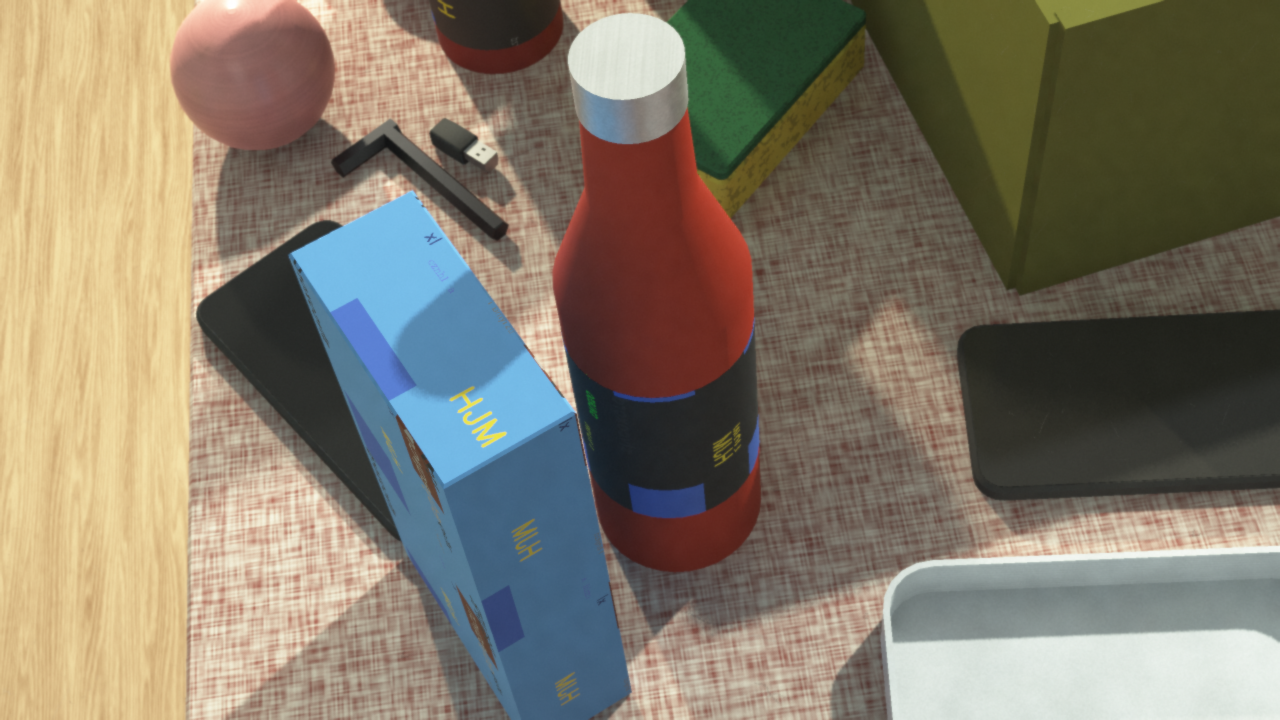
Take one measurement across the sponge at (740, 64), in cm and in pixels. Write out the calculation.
Physical size ≈ 7.3 cm
Edge pixels: (678, 10), (810, 126)
Size in pixels = √((810 − 678)² + (126 − 10)²) = 176 px
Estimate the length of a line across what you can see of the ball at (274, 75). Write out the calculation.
Physical size ≈ 6.4 cm
Edge pixels: (171, 75), (334, 75)
Size in pixels = 334 − 171 = 163 px
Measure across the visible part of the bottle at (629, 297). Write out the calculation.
Physical size ≈ 5.8 cm
Edge pixels: (557, 311), (751, 274)
Size in pixels = √((751 − 557)² + (311 − 274)²) = 197 px
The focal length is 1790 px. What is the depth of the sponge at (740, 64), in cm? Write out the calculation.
Distance from the camera = focal length × physical size / size in pixels = 1790 × 7.3 / 176 = 74.2 cm
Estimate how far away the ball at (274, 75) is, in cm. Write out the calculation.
Distance from the camera = focal length × physical size / size in pixels = 1790 × 6.4 / 163 = 70.3 cm
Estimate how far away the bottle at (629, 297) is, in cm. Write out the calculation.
Distance from the camera = focal length × physical size / size in pixels = 1790 × 5.8 / 197 = 52.7 cm
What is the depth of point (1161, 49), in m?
0.590
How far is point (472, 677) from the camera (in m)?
0.615
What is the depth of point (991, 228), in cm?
68.4
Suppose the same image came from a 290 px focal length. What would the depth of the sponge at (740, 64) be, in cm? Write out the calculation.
Distance from the camera = focal length × physical size / size in pixels = 290 × 7.3 / 176 = 12.0 cm
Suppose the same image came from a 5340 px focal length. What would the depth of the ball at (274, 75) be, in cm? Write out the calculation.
Distance from the camera = focal length × physical size / size in pixels = 5340 × 6.4 / 163 = 209.7 cm
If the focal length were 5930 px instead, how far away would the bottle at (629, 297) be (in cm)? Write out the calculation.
Distance from the camera = focal length × physical size / size in pixels = 5930 × 5.8 / 197 = 174.6 cm
